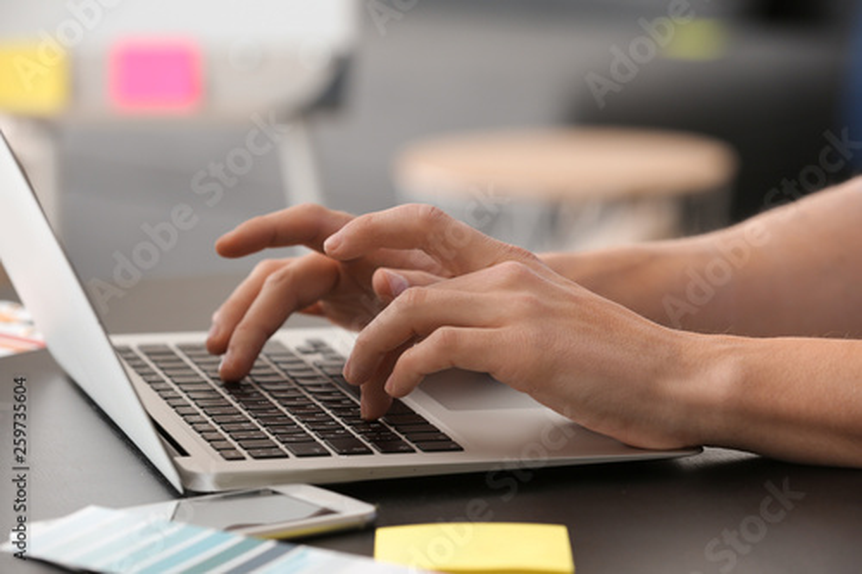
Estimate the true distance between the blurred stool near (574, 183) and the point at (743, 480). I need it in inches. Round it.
54
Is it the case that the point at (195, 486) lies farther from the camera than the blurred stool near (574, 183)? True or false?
False.
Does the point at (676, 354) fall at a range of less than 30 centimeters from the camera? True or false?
False.
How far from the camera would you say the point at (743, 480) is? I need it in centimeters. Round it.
66
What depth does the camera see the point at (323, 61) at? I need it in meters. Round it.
2.05
